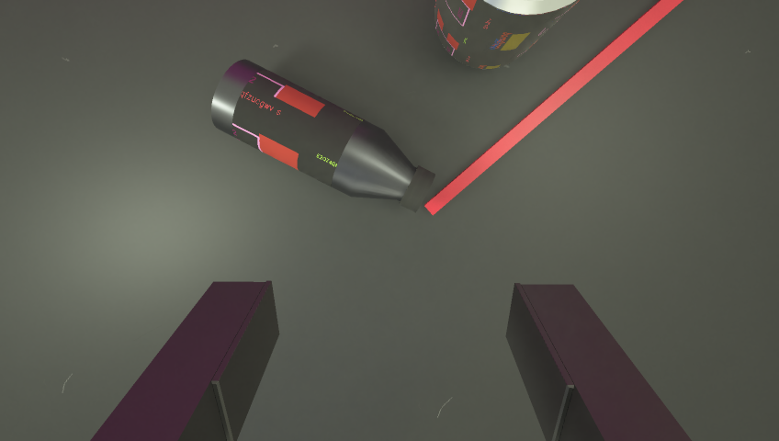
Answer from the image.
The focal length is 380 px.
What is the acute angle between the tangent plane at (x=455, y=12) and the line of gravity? 0 deg
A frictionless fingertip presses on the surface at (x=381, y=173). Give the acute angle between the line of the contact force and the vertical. 23 deg
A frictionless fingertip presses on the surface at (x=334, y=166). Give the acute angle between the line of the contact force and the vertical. 22 deg
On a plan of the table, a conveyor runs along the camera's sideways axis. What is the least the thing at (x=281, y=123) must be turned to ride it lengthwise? 27 deg
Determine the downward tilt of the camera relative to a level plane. 80 deg
